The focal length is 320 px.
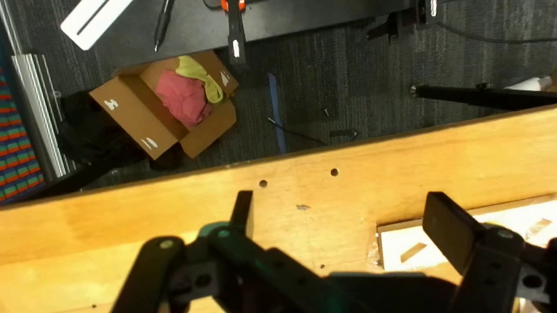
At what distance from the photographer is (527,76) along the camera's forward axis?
1.262 meters

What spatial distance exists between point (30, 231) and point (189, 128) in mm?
869

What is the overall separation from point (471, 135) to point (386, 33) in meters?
0.255

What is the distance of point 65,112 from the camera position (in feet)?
3.783

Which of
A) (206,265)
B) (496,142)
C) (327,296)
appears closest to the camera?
(327,296)

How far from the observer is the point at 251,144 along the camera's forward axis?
51.15 inches

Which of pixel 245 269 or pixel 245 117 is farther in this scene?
pixel 245 117

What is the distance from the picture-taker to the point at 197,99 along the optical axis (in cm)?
118.4

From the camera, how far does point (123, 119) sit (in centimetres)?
102.8

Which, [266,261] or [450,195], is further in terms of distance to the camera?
[450,195]

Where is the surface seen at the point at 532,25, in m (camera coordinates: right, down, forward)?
(0.958, -0.503, 1.212)

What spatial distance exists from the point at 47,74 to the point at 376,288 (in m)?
1.483

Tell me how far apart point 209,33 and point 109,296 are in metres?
0.355

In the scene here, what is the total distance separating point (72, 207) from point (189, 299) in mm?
322

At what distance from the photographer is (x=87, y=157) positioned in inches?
46.45

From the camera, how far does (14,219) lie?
0.365 metres

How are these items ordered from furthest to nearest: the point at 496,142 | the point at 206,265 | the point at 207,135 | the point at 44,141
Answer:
the point at 44,141 > the point at 207,135 > the point at 496,142 > the point at 206,265

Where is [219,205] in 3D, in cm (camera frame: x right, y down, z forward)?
(-6.8, 5.4, 36.5)

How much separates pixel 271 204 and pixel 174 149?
0.988 metres

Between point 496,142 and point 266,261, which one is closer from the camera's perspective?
point 266,261

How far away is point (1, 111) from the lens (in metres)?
1.065

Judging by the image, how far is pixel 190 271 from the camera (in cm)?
10.9

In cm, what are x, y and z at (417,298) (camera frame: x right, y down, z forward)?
(3.7, 3.8, 8.6)
